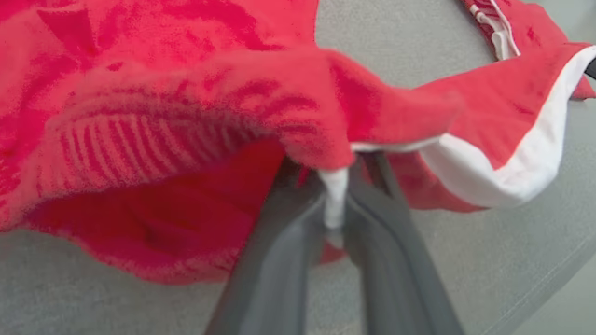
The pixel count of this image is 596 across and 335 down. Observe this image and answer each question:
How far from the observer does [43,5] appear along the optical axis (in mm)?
197

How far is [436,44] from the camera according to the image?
40.0 cm

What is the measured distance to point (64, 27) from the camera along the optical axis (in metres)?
0.19

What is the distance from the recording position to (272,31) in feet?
0.91

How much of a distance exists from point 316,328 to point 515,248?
19.7cm

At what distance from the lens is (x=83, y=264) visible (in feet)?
0.61

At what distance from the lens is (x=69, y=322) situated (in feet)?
0.59

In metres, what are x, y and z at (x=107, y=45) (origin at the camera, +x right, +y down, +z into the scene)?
(-0.091, -0.059, 0.215)

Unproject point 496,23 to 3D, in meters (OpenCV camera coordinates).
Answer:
(0.207, -0.149, 0.446)

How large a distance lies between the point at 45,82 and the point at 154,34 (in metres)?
0.07

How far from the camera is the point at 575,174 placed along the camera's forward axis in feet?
1.46

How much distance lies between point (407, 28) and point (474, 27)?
0.13 metres

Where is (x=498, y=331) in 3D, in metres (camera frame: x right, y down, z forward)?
(0.136, 0.110, 0.314)

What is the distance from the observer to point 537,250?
367 millimetres

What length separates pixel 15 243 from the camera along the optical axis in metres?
0.18
